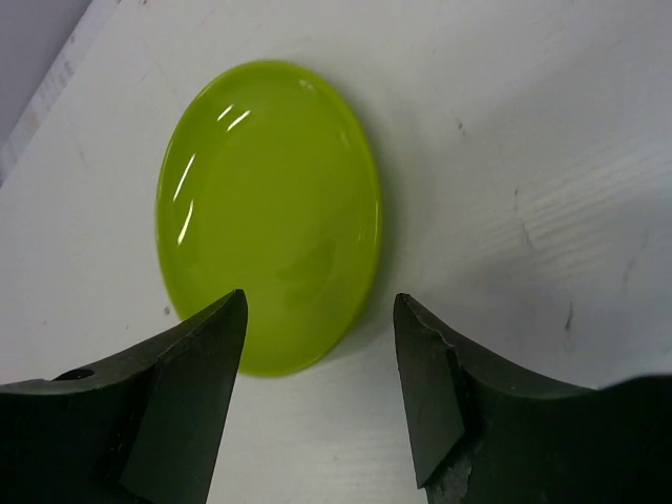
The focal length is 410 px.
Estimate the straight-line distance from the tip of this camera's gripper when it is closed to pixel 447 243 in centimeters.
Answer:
5.6

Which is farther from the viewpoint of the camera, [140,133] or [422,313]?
[140,133]

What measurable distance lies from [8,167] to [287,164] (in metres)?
0.43

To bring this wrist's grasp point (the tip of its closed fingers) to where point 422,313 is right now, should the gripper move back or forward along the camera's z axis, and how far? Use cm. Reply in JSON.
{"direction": "back", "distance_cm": 2.9}

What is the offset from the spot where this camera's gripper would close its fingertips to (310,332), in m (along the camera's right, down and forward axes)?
(-0.006, 0.018, 0.041)

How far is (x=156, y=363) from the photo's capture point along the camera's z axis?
0.08 m

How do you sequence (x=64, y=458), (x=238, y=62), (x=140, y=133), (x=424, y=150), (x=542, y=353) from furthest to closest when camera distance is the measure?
(x=140, y=133) → (x=238, y=62) → (x=424, y=150) → (x=542, y=353) → (x=64, y=458)

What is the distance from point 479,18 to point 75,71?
1.120 ft

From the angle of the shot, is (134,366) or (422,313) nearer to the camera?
(134,366)

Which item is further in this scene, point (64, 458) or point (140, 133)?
point (140, 133)

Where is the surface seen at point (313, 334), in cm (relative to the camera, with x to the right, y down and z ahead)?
(-1.0, 3.5, 18.9)

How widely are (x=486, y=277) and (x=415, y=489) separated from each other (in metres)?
0.10

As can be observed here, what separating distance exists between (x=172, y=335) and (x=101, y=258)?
26.9 centimetres

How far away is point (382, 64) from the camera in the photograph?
17.3 cm

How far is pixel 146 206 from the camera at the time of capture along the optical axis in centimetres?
28.3

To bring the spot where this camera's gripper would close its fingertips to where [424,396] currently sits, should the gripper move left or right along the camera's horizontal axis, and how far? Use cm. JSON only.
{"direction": "right", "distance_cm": 2.8}

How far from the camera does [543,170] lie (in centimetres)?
14.0

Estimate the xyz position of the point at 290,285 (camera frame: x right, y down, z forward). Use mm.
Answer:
(-22, 13, 200)

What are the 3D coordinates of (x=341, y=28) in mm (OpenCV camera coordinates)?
(2, -104, 184)

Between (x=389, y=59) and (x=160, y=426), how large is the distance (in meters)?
0.16

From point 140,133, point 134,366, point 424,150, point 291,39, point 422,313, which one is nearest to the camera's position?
point 134,366

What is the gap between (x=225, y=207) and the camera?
22.3cm

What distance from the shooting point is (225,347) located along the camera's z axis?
12.4 centimetres

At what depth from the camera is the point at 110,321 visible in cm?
32.0

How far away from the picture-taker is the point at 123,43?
0.29 meters

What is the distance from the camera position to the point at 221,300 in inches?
5.27

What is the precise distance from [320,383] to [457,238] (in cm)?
9.7
